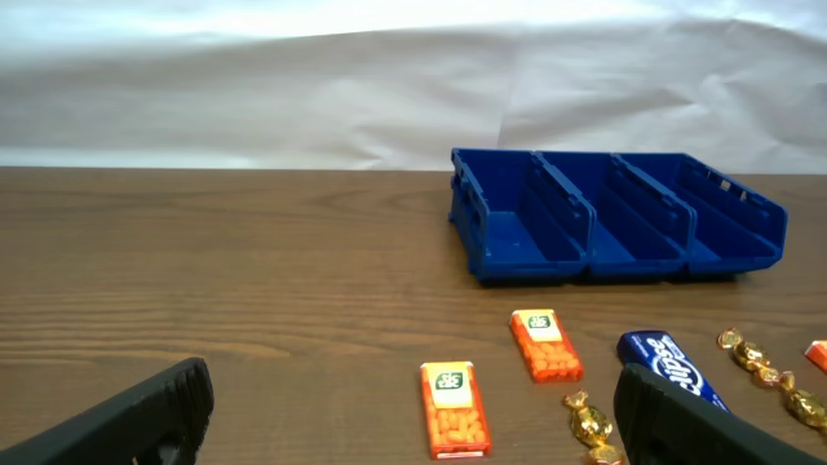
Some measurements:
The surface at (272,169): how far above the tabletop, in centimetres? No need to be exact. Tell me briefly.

It's 0 cm up.

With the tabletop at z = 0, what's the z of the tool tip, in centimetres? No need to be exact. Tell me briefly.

The drop is 17 cm.

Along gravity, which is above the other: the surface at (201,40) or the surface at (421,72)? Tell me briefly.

The surface at (201,40) is higher.

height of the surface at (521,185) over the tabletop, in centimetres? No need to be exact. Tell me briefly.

It's 4 cm up.

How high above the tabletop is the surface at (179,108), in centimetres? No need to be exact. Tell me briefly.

It's 8 cm up.

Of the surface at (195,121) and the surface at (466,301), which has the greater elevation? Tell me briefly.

It's the surface at (195,121).

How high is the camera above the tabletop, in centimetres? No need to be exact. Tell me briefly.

The camera is at 25 cm.

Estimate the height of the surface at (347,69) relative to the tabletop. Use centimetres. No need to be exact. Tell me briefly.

It's 14 cm up.

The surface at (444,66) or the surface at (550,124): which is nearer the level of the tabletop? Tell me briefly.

The surface at (550,124) is lower.

